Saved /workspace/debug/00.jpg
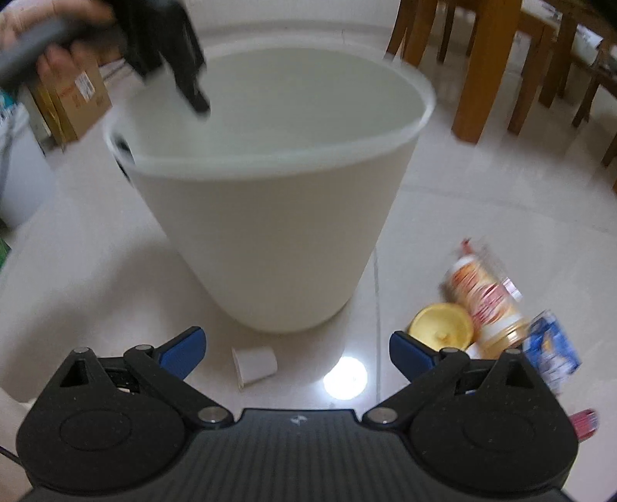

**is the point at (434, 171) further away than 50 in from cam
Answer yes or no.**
no

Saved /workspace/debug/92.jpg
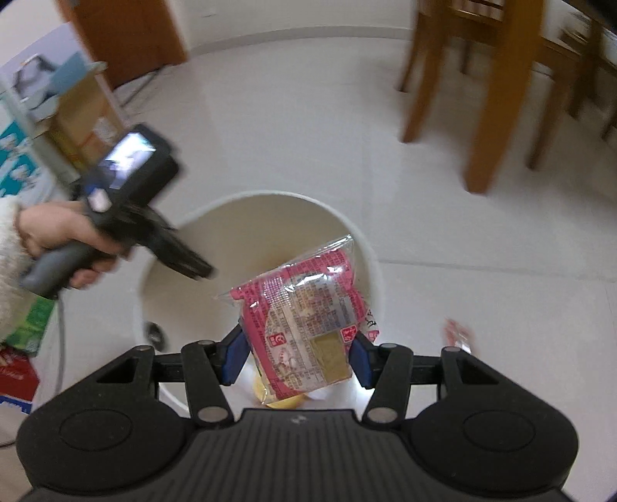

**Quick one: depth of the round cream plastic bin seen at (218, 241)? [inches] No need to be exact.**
13 in

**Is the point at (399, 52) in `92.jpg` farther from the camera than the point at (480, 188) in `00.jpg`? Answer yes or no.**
yes

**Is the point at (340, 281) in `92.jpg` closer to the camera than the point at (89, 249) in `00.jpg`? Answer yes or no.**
yes

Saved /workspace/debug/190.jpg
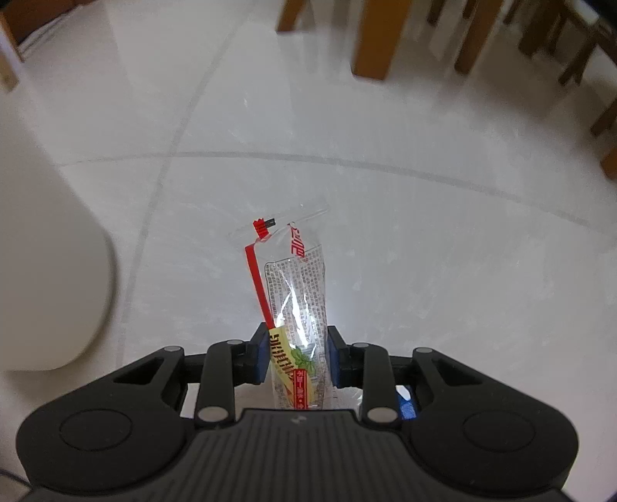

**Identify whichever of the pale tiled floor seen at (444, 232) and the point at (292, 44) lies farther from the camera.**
the point at (292, 44)

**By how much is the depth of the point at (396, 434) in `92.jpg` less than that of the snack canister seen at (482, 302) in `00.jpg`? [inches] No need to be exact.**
10 in

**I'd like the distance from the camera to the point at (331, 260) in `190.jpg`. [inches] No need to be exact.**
12 in

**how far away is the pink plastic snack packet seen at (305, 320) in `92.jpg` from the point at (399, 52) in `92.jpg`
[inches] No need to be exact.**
62 in

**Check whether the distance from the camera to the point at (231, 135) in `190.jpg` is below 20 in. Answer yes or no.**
yes

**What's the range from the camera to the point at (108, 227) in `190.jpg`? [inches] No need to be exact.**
12 in

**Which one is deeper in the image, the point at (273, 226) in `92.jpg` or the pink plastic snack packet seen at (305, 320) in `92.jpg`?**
the point at (273, 226) in `92.jpg`

